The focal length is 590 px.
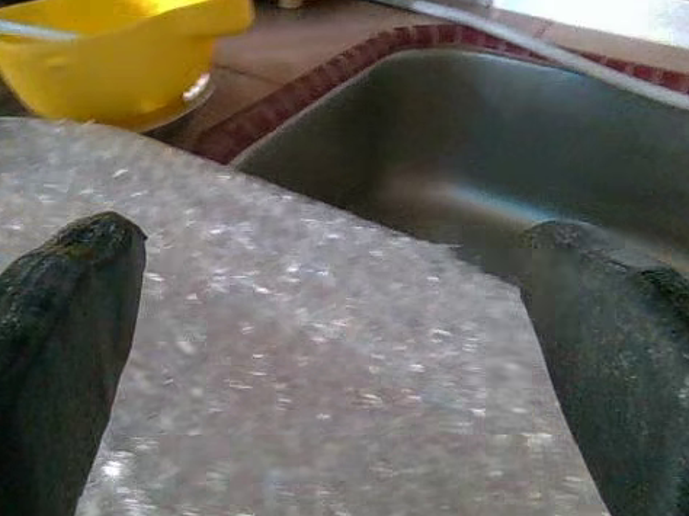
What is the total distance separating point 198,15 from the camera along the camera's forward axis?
24.8cm

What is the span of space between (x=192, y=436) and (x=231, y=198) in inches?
3.40

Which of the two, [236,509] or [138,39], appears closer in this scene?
[236,509]

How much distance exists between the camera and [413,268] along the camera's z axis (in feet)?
0.590

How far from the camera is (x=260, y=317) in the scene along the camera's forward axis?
160 millimetres

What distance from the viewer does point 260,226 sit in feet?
0.608

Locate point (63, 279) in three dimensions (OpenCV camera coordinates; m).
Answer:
(-0.036, 0.003, 0.070)

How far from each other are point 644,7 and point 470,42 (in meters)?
0.141

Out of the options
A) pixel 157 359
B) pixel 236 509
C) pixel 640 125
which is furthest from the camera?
pixel 640 125

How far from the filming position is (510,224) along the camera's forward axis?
509mm

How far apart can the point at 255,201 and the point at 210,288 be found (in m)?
0.041

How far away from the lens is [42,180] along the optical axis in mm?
193

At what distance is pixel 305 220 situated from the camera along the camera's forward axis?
0.622 feet

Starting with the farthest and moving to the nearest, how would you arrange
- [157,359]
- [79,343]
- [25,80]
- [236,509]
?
[25,80]
[157,359]
[236,509]
[79,343]

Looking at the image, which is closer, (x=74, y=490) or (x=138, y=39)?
(x=74, y=490)

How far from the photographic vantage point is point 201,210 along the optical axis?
7.43 inches

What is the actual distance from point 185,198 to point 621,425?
151 millimetres

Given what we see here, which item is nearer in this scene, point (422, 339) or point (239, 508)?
point (239, 508)

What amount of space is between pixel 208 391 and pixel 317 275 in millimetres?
48

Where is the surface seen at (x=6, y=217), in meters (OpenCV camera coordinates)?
(-0.113, -0.013, 0.183)

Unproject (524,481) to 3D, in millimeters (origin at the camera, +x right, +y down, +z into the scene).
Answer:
(38, 48, 131)

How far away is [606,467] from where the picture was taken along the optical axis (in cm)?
8.0

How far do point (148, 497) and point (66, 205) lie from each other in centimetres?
10.7
